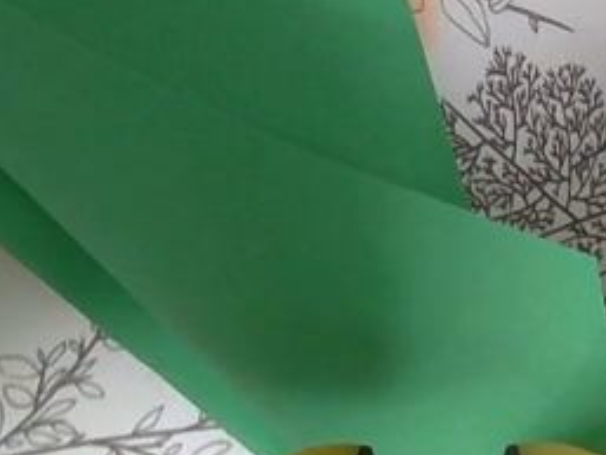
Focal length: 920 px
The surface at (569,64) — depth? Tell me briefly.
I'd estimate 15.2 centimetres.
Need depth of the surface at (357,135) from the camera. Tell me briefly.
The camera is 13.0 centimetres from the surface at (357,135).
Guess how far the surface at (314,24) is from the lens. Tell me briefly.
It's about 12.4 centimetres away.
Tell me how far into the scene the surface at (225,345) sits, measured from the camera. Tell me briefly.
11.3 centimetres from the camera.
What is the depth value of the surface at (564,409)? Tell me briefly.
Roughly 11.7 centimetres.
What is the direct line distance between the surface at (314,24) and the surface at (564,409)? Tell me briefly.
The distance is about 6.0 centimetres.
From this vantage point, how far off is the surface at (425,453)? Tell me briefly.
Estimated at 11.9 centimetres.
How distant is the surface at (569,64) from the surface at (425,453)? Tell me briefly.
About 7.2 centimetres apart.
